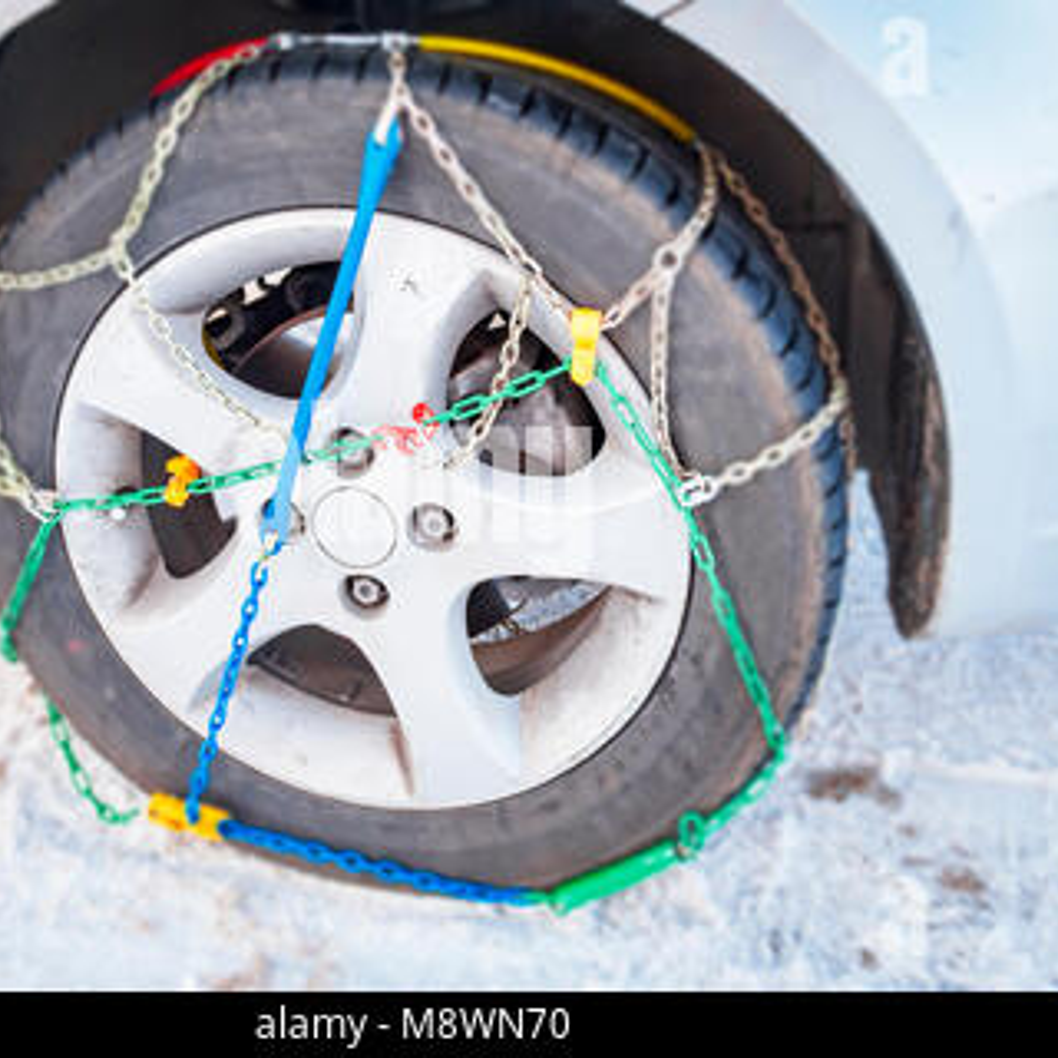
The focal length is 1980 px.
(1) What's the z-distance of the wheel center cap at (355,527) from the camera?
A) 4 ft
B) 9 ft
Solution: A
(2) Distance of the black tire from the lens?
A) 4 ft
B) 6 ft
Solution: A
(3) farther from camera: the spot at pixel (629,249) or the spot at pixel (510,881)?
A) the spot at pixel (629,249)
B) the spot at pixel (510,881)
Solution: B
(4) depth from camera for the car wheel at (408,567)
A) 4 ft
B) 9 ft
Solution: A
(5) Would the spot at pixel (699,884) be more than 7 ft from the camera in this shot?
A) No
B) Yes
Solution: A
